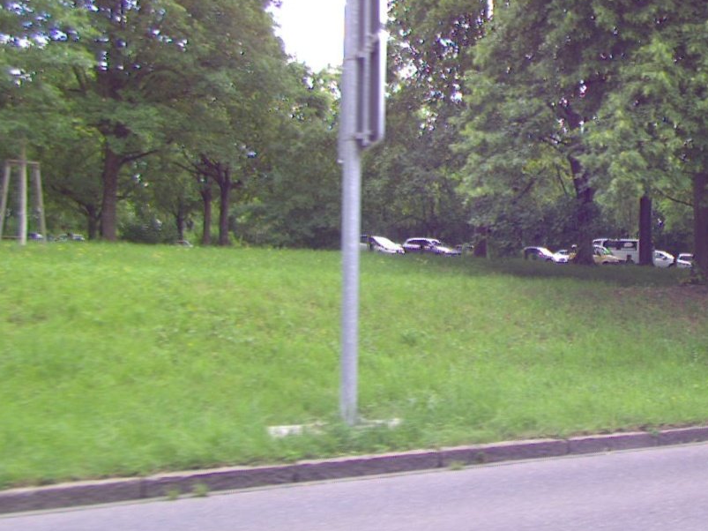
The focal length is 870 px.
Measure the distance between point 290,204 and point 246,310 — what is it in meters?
22.2

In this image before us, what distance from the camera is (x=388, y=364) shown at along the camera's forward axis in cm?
1119

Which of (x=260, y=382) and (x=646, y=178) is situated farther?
(x=646, y=178)

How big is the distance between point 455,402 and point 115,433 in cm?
319

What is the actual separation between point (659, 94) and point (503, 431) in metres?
7.24

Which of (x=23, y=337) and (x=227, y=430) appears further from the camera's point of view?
(x=23, y=337)

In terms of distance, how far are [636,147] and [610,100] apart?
954 millimetres

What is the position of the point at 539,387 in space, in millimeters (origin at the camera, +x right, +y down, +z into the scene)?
(2146, 1368, 9919)

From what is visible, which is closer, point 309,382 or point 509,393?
point 509,393

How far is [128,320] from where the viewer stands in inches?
465

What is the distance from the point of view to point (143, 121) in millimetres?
31408

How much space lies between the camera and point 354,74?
9.29 m

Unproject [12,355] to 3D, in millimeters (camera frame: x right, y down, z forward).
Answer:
(-3487, 923, 10131)

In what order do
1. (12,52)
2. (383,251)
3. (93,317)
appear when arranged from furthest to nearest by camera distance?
(383,251)
(12,52)
(93,317)

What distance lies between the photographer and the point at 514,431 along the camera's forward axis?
843 cm

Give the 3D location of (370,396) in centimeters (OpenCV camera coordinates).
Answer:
(21, 140, 977)

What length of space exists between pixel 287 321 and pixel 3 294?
3.49m

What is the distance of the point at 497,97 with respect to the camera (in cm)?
1719

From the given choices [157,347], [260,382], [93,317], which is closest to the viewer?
[260,382]

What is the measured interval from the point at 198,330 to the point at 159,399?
257 centimetres

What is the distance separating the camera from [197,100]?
3966 cm

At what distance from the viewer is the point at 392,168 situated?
28.3m

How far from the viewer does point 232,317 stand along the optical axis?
489 inches
